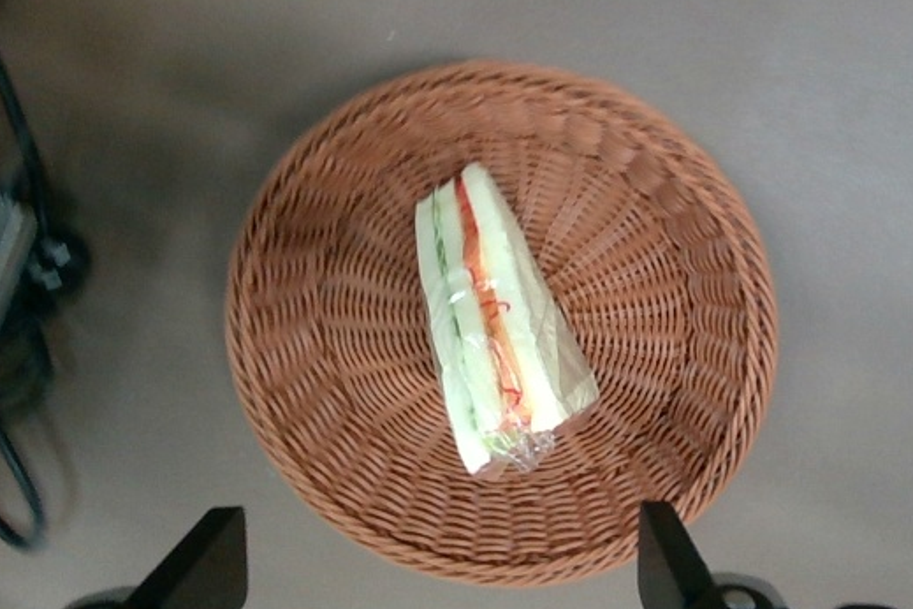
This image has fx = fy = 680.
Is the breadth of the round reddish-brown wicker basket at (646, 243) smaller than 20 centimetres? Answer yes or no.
no
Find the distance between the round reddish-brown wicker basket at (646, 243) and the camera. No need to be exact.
about 39 centimetres
